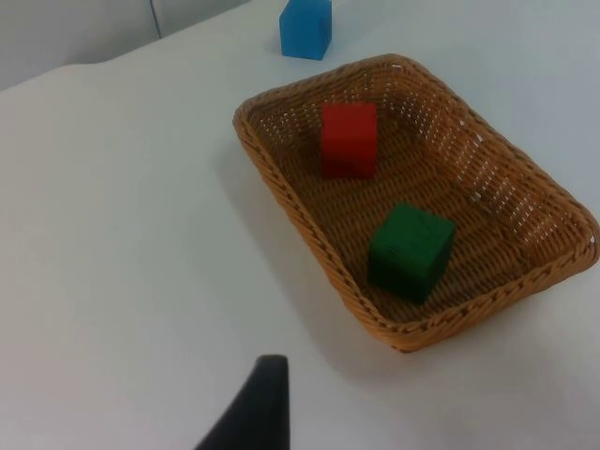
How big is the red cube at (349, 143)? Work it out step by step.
Physical size ≈ 6.6 cm
Endpoints: (349, 104), (349, 176)
Apparent size = 176 − 104 = 72 px
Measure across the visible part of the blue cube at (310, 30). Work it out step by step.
Physical size ≈ 6.3 cm
Endpoints: (280, 30), (331, 30)
Apparent size = 331 − 280 = 51 px
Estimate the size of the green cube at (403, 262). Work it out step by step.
Physical size ≈ 6.8 cm
Endpoints: (391, 291), (426, 211)
Apparent size = √((426 − 391)² + (291 − 211)²) = 87 px
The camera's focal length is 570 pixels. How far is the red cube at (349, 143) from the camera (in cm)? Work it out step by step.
Distance from the camera = focal length × physical size ÷ apparent size = 570 × 6.6 ÷ 72 = 52.2 cm
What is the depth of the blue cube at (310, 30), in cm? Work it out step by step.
Distance from the camera = focal length × physical size ÷ apparent size = 570 × 6.3 ÷ 51 = 70.4 cm
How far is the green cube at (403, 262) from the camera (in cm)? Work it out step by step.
Distance from the camera = focal length × physical size ÷ apparent size = 570 × 6.8 ÷ 87 = 44.6 cm
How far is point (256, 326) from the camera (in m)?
0.456
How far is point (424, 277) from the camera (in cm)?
41.6
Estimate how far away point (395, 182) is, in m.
0.542
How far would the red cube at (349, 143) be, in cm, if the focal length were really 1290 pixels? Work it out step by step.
Distance from the camera = focal length × physical size ÷ apparent size = 1290 × 6.6 ÷ 72 = 118.2 cm
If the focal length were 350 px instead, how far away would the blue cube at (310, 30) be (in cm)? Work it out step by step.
Distance from the camera = focal length × physical size ÷ apparent size = 350 × 6.3 ÷ 51 = 43.2 cm
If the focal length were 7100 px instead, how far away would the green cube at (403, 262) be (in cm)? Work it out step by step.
Distance from the camera = focal length × physical size ÷ apparent size = 7100 × 6.8 ÷ 87 = 554.9 cm
